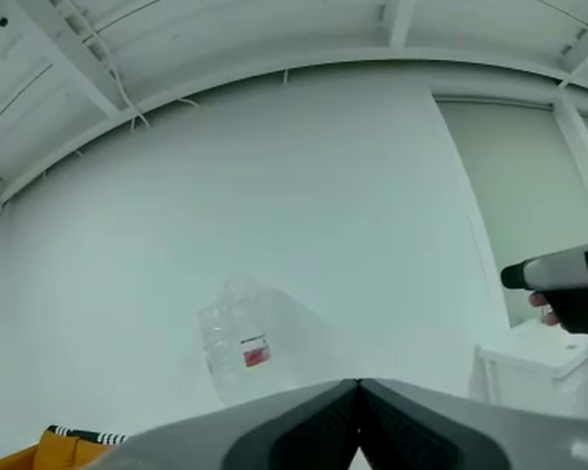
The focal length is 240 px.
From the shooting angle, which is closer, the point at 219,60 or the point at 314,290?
the point at 314,290

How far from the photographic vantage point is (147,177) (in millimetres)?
1602

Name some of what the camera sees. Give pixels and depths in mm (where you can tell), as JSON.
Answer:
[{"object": "translucent bottle", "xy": [241, 346], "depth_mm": 859}, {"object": "white cabinet", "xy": [565, 377]}]

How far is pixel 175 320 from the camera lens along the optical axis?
51.62 inches

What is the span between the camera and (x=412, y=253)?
1152 millimetres

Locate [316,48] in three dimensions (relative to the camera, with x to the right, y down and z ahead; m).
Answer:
(0.090, -1.234, 1.376)

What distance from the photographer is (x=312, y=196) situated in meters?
1.33

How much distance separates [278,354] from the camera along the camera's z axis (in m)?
1.15

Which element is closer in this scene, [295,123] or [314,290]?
[314,290]

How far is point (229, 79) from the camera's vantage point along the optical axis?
1.50m

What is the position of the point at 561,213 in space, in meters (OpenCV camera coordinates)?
(1.979, -0.220, 1.101)

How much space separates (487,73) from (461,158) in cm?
93.1

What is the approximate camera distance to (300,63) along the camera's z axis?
1423mm

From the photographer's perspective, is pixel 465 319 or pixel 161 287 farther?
pixel 161 287

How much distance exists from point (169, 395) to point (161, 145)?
162.8 cm

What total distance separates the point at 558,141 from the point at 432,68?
1330mm

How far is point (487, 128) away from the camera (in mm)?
1369

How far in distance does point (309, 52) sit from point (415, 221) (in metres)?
1.27
